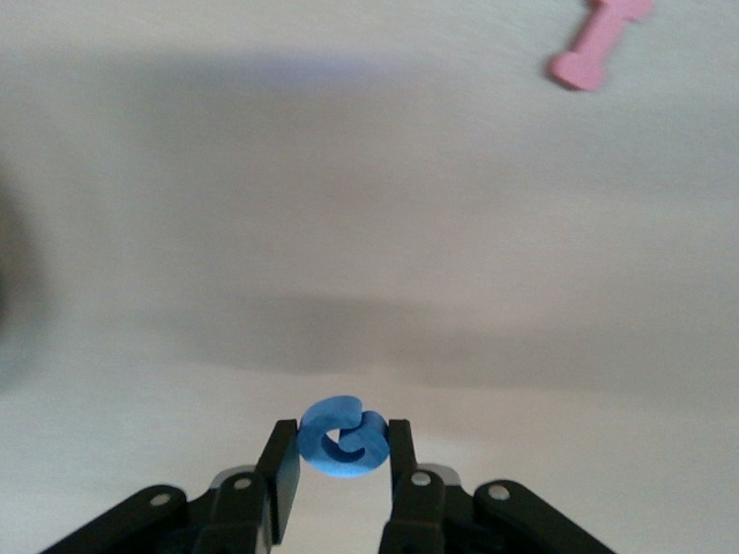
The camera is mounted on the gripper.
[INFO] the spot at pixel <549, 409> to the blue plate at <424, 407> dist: not found
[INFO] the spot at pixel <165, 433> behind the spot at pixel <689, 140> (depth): 9cm
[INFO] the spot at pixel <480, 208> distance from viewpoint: 18cm
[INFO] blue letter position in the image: <343, 436>
